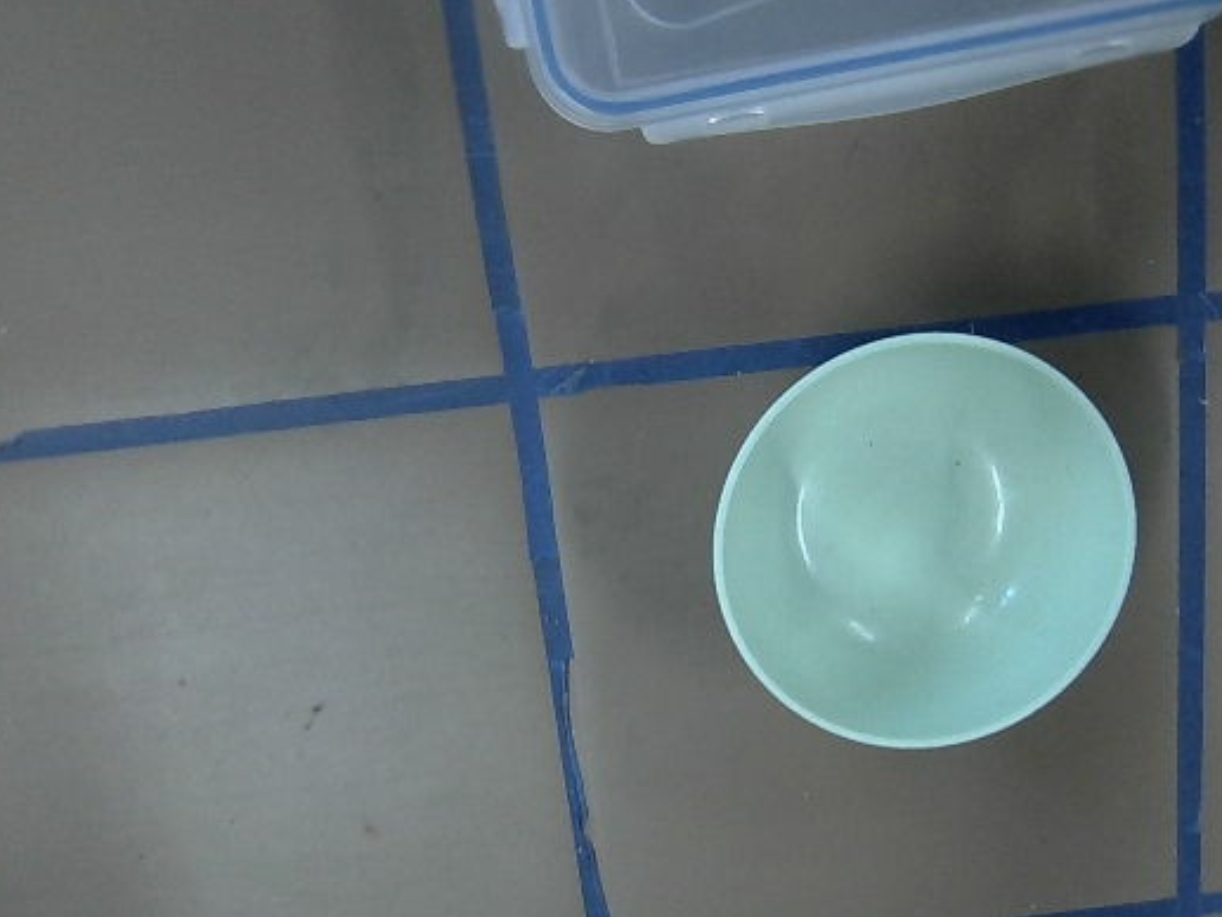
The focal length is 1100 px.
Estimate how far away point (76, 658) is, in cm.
40.4
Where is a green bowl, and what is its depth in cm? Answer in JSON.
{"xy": [927, 514], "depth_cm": 39.6}
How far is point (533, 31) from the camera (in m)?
0.287
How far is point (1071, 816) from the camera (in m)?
0.438
